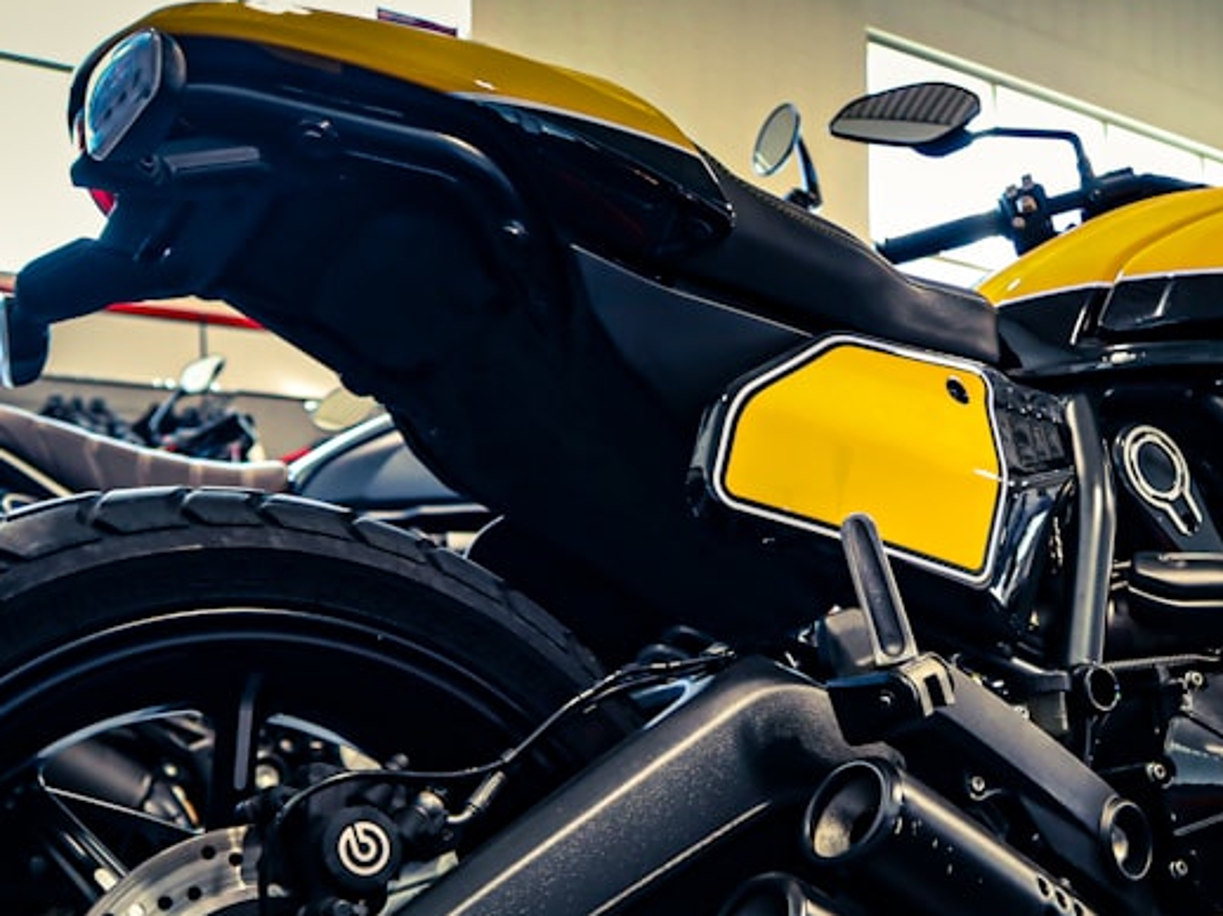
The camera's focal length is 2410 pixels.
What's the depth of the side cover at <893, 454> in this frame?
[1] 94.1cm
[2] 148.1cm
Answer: 2
